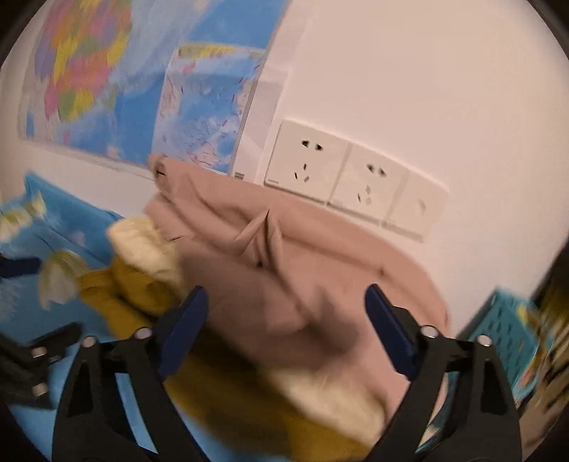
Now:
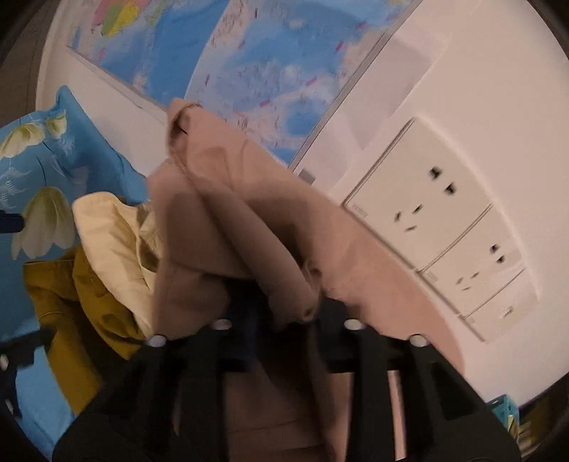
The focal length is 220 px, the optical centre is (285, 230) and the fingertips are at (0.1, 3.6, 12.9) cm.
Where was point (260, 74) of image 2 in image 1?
[196, 127]
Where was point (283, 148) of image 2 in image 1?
[221, 165]
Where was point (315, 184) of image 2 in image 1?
[245, 178]
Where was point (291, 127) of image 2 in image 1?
[222, 152]
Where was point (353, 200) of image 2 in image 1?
[268, 177]
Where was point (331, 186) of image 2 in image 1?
[254, 176]
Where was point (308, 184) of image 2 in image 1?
[241, 179]
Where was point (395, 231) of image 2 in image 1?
[299, 184]
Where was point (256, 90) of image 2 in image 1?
[196, 137]
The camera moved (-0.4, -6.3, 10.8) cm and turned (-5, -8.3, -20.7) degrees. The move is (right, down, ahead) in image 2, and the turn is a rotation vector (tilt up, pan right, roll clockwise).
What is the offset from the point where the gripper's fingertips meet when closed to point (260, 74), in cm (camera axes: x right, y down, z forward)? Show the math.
Same point in image 1: (196, 127)
Lens distortion: too large to triangulate
Depth by eye: about 13.5 cm
Right of the camera: about -1.9 cm
Down from the camera: about -11.9 cm
From the fingertips = (right, down, depth) - fingertips = (-1.9, -11.9, 13.5) - (0.1, 3.6, 12.9) = (-2.0, -15.5, 0.6) cm
Is that point where the fingertips would close? no
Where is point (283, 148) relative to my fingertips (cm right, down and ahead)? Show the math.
Same point in image 1: (221, 165)
Lens distortion: too large to triangulate
Depth by eye: about 15.6 cm
Right of the camera: about -0.2 cm
Down from the camera: about -6.2 cm
From the fingertips = (right, down, depth) - fingertips = (-0.2, -6.2, 15.6) - (0.1, 3.6, 12.9) = (-0.3, -9.8, 2.7) cm
Is that point where the fingertips would close? no
